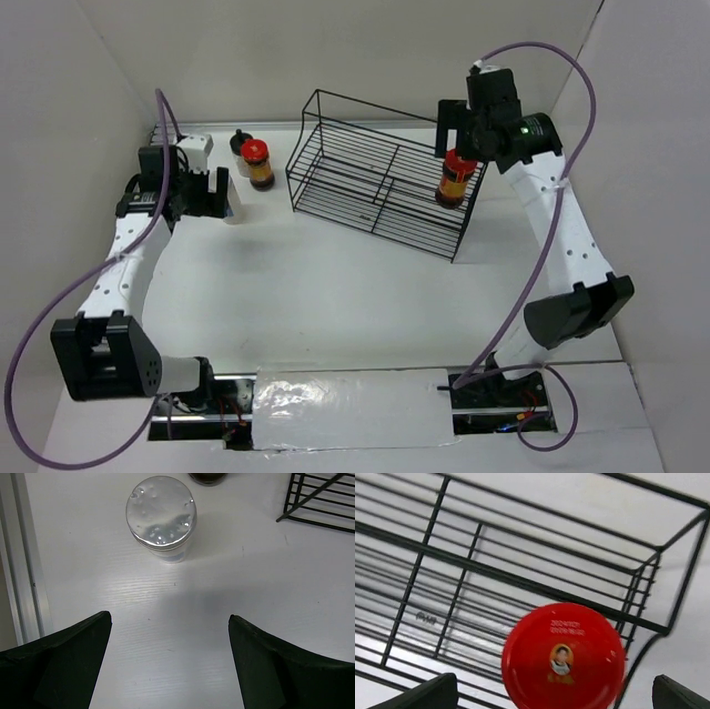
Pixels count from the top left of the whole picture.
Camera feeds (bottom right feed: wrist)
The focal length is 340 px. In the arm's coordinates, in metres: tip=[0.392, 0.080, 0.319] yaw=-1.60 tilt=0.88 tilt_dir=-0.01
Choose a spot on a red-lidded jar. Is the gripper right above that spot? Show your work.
Red-lidded jar: pixel (562, 663)
Where the gripper would land: (557, 675)
Offset right in the picture ~ 0.003 m
Offset up in the picture ~ 0.006 m
Picture right, in the arm's axes = (cos(yaw), sin(yaw)) = (cos(-1.60), sin(-1.60)) = (-0.029, -1.000)
Picture up, in the arm's axes = (-sin(yaw), cos(yaw)) = (1.000, -0.029)
Move = offset right * picture right + offset up * picture up = 0.003 * (-0.029, -1.000) + 0.006 * (1.000, -0.029) = (0.006, -0.003) m
Goal = tip + move = (0.392, 0.080) + (0.006, -0.003) = (0.398, 0.077) m
Distance to move = sqrt(0.006**2 + (-0.003)**2) = 0.007 m
Lined up (within 0.02 m)? 0.007 < 0.02, so yes
